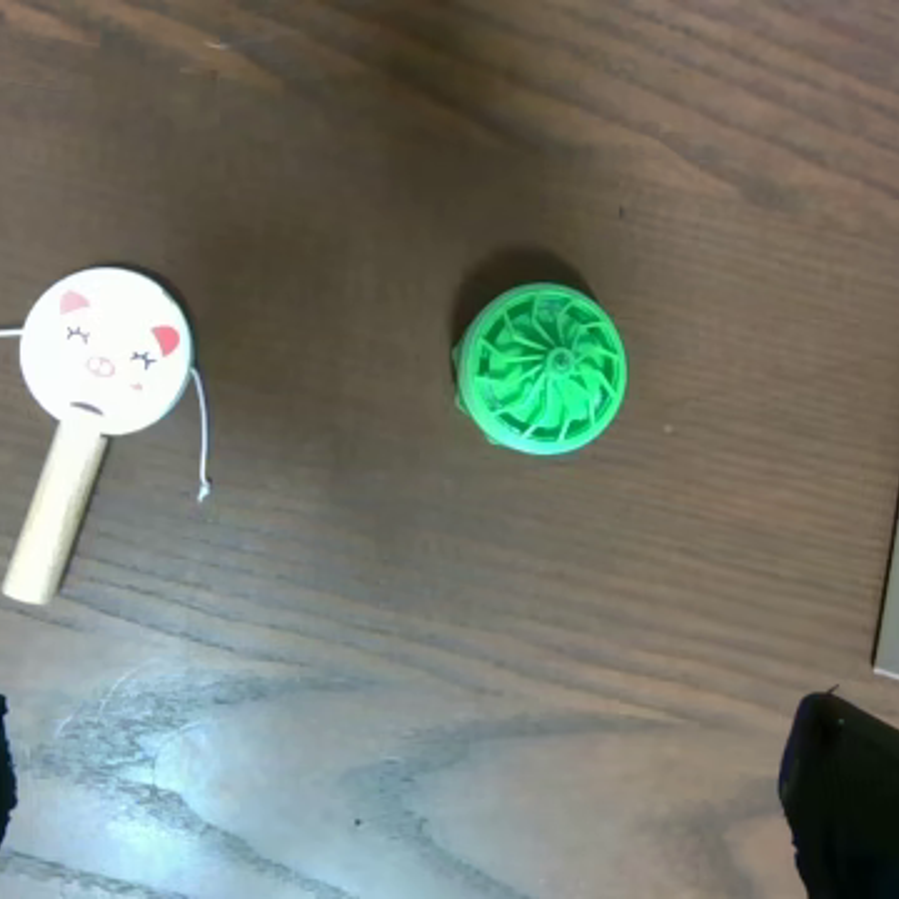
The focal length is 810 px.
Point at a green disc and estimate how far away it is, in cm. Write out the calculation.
Pixel: (543, 370)
Edge pixels: (483, 310), (603, 430)
Size in pixels = √((603 - 483)² + (430 - 310)²) = 170 px
Physical size ≈ 5.2 cm
Depth = focal length × physical size / size in pixels = 810 × 5.2 / 170 = 24.8 cm
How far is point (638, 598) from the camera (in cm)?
27.5
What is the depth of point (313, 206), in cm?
26.0
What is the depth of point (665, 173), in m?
0.276
